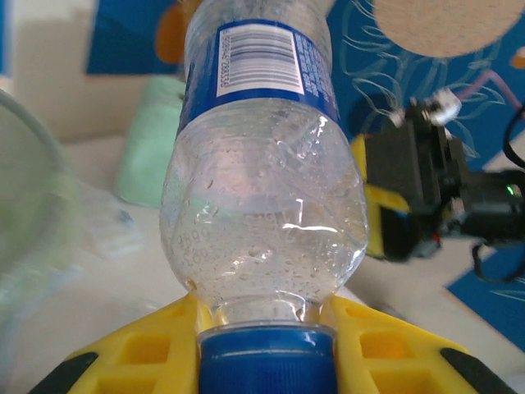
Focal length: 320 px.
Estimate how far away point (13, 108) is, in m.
0.24
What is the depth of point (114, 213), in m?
0.57
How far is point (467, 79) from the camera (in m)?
0.55
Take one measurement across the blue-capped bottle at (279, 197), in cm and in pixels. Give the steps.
Physical span ≈ 5.6 cm
Edge pixels: (162, 197), (363, 197)
Span in pixels = 363 − 162 = 201 px
